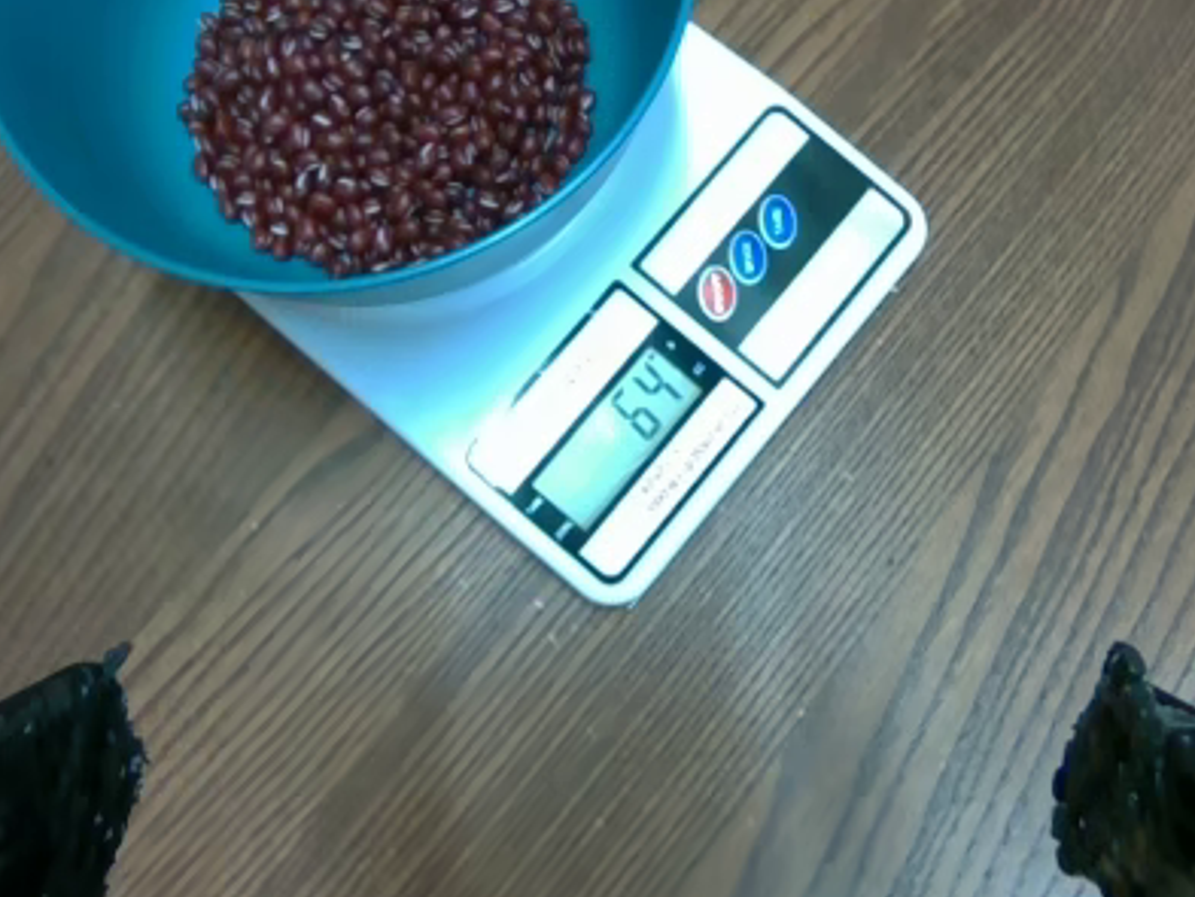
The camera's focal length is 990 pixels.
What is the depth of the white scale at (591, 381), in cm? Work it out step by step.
Physical span ≈ 15.1 cm
Edges: (432, 462), (762, 76)
Span in the image = √((762 − 432)² + (462 − 76)²) = 508 px
Distance from the camera = focal length × physical span ÷ span in the image = 990 × 15.1 ÷ 508 = 29.4 cm
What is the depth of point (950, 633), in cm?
28.2
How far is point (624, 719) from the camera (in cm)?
27.8
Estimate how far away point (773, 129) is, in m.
0.296
